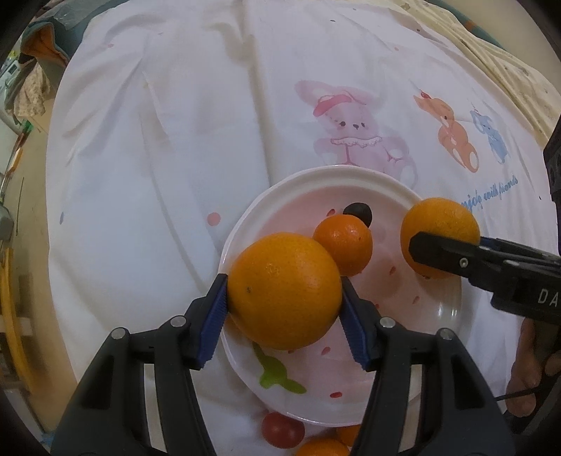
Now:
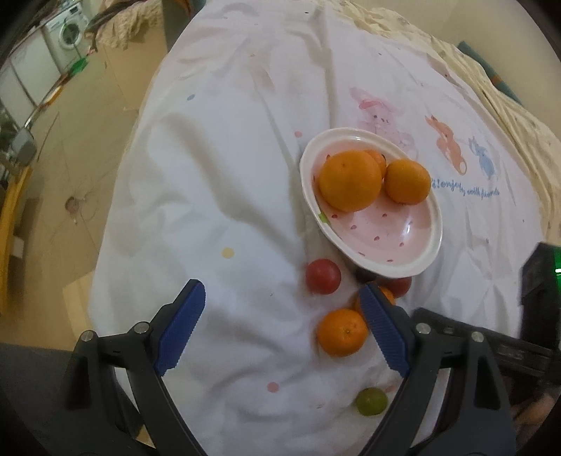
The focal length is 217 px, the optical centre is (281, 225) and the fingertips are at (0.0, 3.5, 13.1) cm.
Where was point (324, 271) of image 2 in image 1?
[282, 429]
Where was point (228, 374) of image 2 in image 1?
out of view
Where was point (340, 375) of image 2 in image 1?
out of view
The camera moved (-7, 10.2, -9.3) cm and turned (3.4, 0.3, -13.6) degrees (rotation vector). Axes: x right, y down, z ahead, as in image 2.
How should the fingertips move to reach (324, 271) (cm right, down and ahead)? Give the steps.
Same point in image 1: (282, 429)
Lens distortion: too large to triangulate
Estimated depth ≈ 17.6 cm
Right of the camera ≈ 3.5 cm
Down from the camera ≈ 3.9 cm
From the fingertips = (right, down, depth) − fingertips = (3.5, 3.9, 17.6) − (0.0, 3.5, 13.1) = (3.5, 0.4, 4.5) cm
Would closing now pinch that exact spot? no
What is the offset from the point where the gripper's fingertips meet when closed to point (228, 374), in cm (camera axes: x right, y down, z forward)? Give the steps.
Same point in image 1: out of view, so can't triangulate
Estimated depth ≈ 14.1 cm
Right of the camera ≈ -4.3 cm
Down from the camera ≈ 12.0 cm
From the fingertips = (right, down, depth) − fingertips = (-4.3, 12.0, 14.1) − (0.0, 3.5, 13.1) = (-4.3, 8.5, 1.0) cm
Would closing now pinch that exact spot? no
